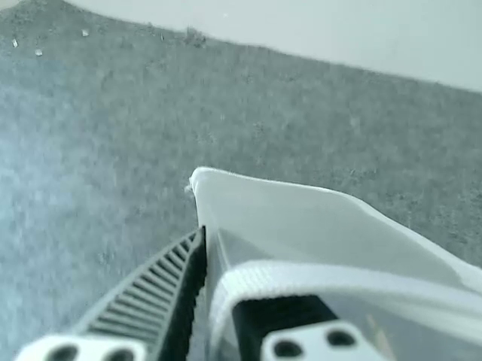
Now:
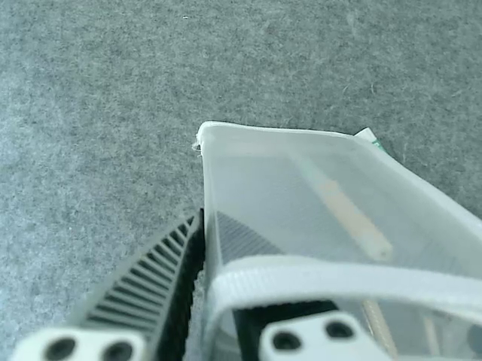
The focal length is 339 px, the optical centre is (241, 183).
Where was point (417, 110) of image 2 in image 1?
[416, 191]
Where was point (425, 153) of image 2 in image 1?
[428, 225]
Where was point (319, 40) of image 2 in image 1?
[329, 136]
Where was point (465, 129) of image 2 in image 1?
[462, 208]
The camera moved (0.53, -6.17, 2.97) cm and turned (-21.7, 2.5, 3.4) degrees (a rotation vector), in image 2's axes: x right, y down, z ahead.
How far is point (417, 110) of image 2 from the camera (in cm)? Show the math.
In image 1: (416, 191)
Lens distortion: small
With the camera's turn undone = (416, 191) rotated by (21.7, -2.5, -3.4) degrees = (405, 48)
Disparity in y = 48 - 110 = -62 px
Pixels from centre = 48 - 183 = -135 px
Depth = (focal length * move down - pixels from centre * move ahead) / disparity = (339 * (-6.17) - (-135) * 2.97) / (-62) = (-2091.63 - (-400.95)) / (-62) = -1690.68 / (-62) = 27.3 cm
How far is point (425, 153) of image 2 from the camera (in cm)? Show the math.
In image 1: (428, 225)
Lens distortion: small
With the camera's turn undone = (428, 225) rotated by (21.7, -2.5, -3.4) degrees = (413, 84)
Disparity in y = 84 - 153 = -69 px
Pixels from centre = 84 - 183 = -99 px
Depth = (focal length * move down - pixels from centre * move ahead) / disparity = (339 * (-6.17) - (-99) * 2.97) / (-69) = (-2091.63 - (-294.03)) / (-69) = -1797.6 / (-69) = 26.1 cm
